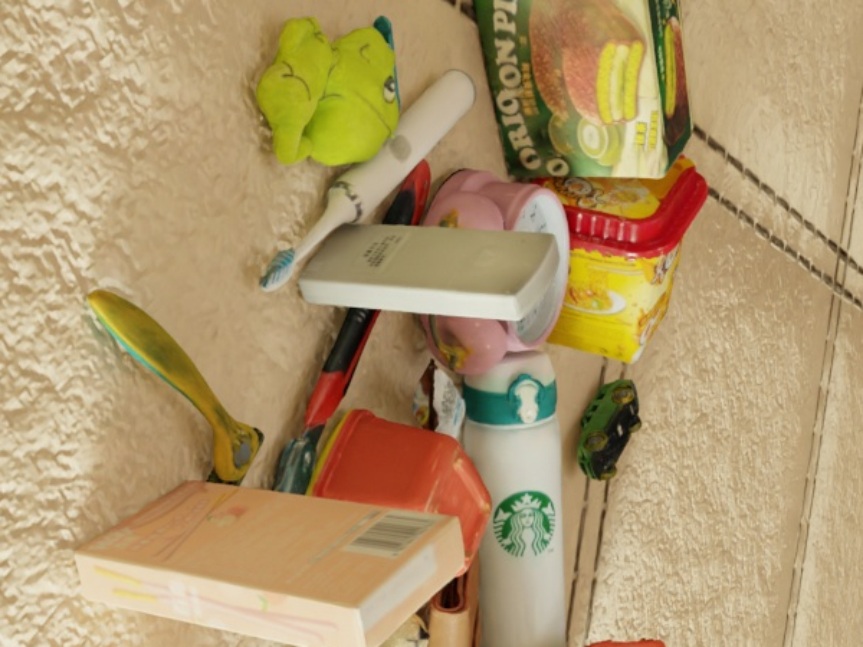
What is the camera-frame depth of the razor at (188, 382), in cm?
62.2
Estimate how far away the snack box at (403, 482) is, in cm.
75.5
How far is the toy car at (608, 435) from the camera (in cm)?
105.4
